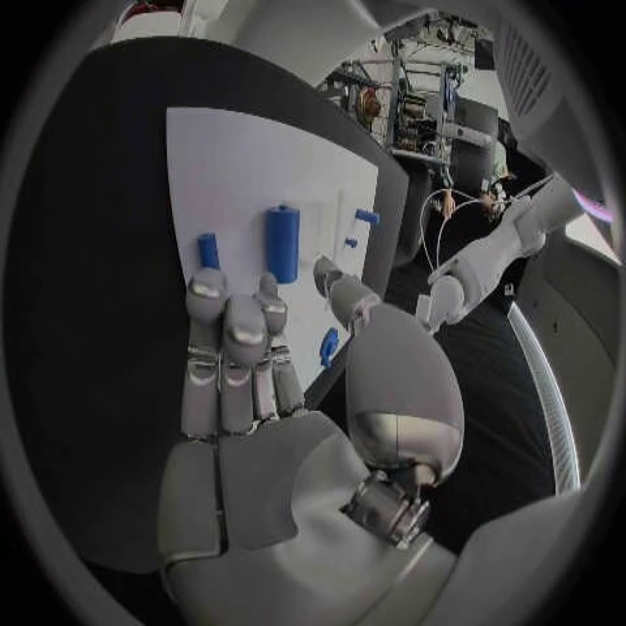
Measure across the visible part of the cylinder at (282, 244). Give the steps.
Actual span: about 3.4 cm
Opposite edges: (265, 244), (299, 244)
Apparent span = 299 - 265 = 34 px
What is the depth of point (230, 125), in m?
0.102
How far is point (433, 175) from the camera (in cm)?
104.9
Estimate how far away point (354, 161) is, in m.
0.243
